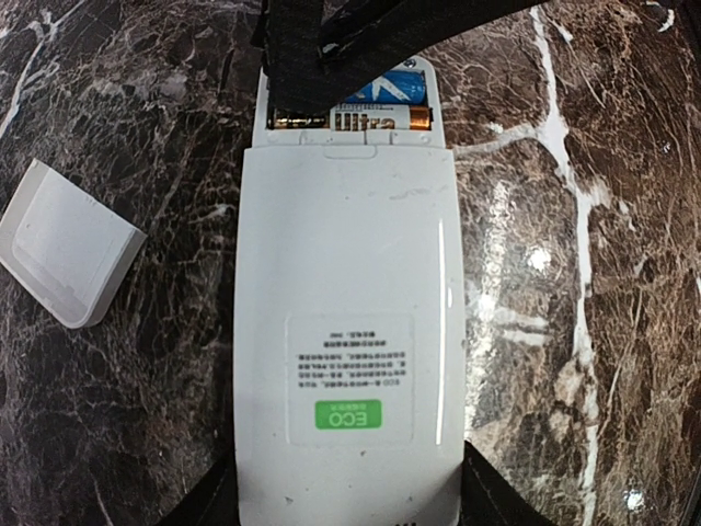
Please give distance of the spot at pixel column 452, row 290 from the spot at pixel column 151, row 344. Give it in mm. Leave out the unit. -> 85
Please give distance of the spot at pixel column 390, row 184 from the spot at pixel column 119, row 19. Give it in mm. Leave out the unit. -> 136
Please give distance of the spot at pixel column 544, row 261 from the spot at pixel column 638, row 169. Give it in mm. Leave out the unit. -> 64
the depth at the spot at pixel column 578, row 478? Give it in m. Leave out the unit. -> 0.097
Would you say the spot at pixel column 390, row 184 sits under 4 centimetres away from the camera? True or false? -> false
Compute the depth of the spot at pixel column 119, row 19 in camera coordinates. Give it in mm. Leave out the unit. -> 115
